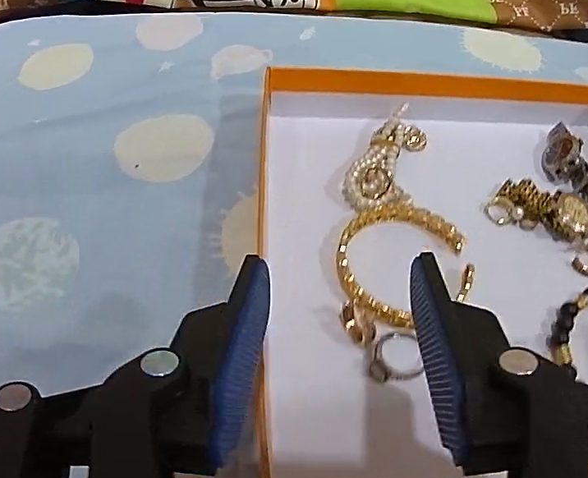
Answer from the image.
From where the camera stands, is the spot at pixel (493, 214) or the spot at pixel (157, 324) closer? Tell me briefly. the spot at pixel (157, 324)
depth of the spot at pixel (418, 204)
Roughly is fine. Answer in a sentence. I'd say 23 cm.
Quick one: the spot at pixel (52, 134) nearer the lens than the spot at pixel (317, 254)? No
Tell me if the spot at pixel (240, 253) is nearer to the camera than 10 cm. No
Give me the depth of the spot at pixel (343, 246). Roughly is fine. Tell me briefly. 21 cm or so.
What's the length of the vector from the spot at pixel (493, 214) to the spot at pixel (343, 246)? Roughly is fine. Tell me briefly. Roughly 8 cm in a straight line.
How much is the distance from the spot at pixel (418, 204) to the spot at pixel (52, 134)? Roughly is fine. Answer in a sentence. It's about 19 cm.
